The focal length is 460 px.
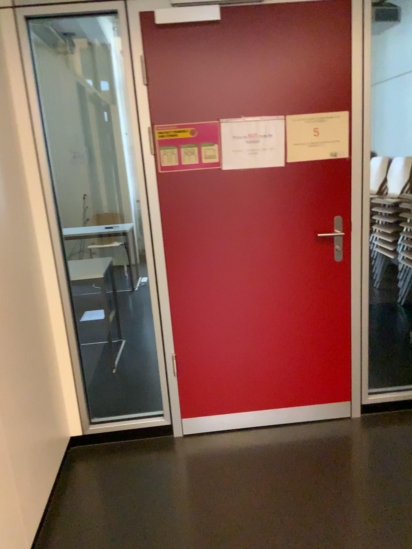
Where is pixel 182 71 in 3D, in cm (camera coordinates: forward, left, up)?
(205, 10, 89)

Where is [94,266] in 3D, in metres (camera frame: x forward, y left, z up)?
(3.49, 0.85, 0.02)

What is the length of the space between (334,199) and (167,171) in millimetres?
826

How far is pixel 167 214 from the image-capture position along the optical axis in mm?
2199

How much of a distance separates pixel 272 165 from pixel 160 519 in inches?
64.7

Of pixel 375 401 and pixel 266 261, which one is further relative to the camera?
pixel 375 401

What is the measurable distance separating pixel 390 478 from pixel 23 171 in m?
2.11

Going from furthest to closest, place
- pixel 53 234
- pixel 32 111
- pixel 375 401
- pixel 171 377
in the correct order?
pixel 375 401 → pixel 171 377 → pixel 53 234 → pixel 32 111

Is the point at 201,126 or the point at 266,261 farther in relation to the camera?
the point at 266,261

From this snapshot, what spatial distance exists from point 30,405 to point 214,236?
1.12 metres

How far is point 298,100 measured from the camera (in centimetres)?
211

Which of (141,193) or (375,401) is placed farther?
(375,401)

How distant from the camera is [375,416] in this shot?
8.21 ft

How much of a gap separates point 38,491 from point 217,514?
0.75 metres

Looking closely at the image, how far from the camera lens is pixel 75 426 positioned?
2.41m

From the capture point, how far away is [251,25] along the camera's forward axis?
2021 mm

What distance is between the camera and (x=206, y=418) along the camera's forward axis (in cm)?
246

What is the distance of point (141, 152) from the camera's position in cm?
212

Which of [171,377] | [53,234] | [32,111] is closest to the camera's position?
[32,111]

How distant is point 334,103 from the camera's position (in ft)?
6.97

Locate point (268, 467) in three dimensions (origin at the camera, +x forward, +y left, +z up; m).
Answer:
(2.15, -0.30, -0.94)

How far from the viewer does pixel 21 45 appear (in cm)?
198

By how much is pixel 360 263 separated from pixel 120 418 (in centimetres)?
157
